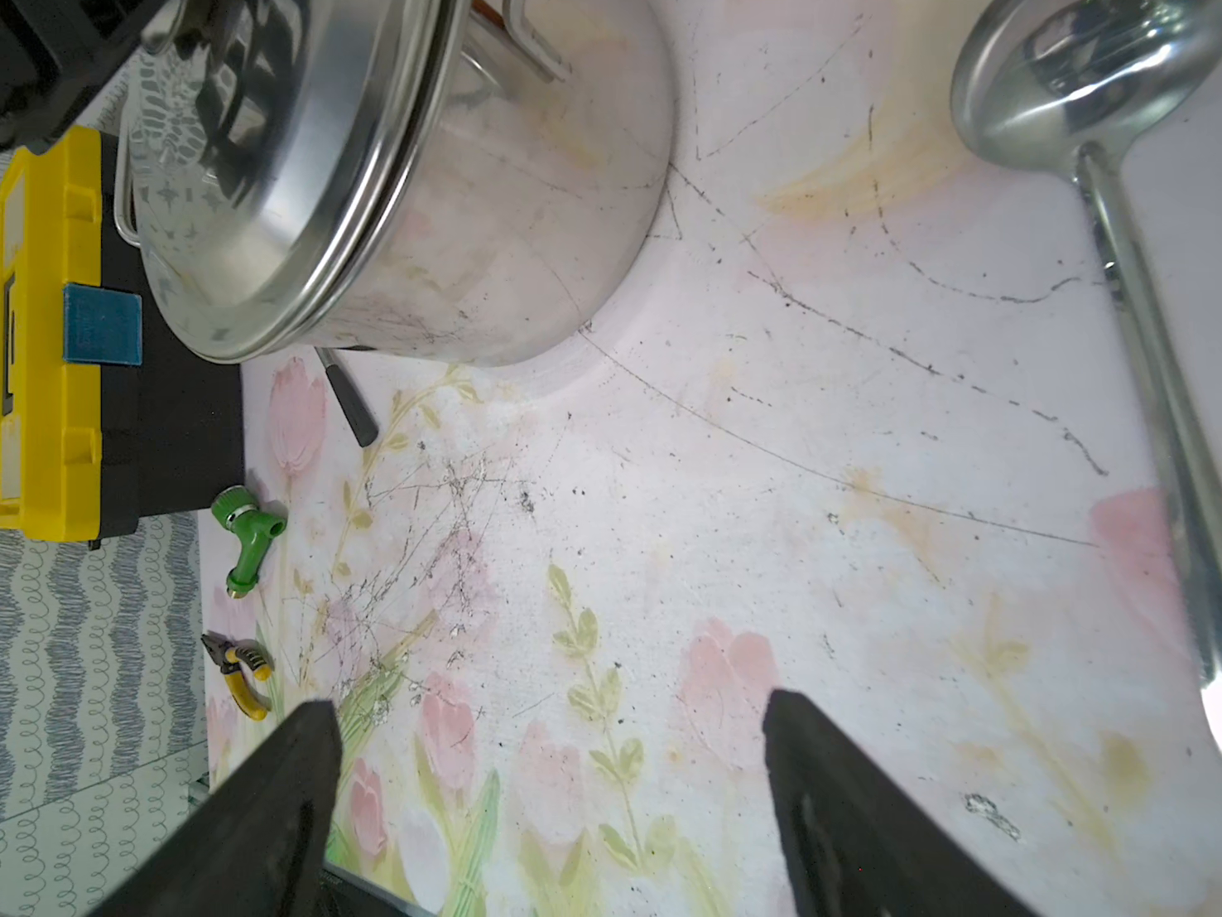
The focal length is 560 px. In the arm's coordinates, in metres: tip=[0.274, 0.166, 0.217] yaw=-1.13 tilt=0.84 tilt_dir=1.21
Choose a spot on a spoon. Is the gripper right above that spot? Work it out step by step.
Spoon: at (1108, 31)
Where the gripper would land: (823, 566)
Offset right in the image: about 0.099 m
Offset up in the image: about 0.171 m
Image right, in the arm's axes = (cos(yaw), sin(yaw)) = (cos(-1.13), sin(-1.13)) = (0.427, -0.904)
Image up, in the arm's axes = (-sin(yaw), cos(yaw)) = (0.904, 0.427)
Move = offset right * image right + offset up * image up = 0.099 * (0.427, -0.904) + 0.171 * (0.904, 0.427) = (0.197, -0.016) m
Goal = tip + move = (0.274, 0.166) + (0.197, -0.016) = (0.471, 0.150) m
Length of the move = sqrt(0.197^2 + (-0.016)^2) = 0.198 m
Lined up (within 0.02 m)? 0.198 >= 0.02, so no
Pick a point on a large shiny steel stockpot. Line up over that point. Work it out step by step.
Large shiny steel stockpot: at (396, 148)
Where the gripper would land: (823, 566)
Offset right in the image: about -0.083 m
Offset up in the image: about 0.138 m
Image right, in the arm's axes = (cos(yaw), sin(yaw)) = (cos(-1.13), sin(-1.13)) = (0.427, -0.904)
Image up, in the arm's axes = (-sin(yaw), cos(yaw)) = (0.904, 0.427)
Move = offset right * image right + offset up * image up = -0.083 * (0.427, -0.904) + 0.138 * (0.904, 0.427) = (0.089, 0.134) m
Goal = tip + move = (0.274, 0.166) + (0.089, 0.134) = (0.363, 0.300) m
Length of the move = sqrt(0.089^2 + 0.134^2) = 0.161 m
Already lined up (within 0.02 m)? 0.161 >= 0.02, so no
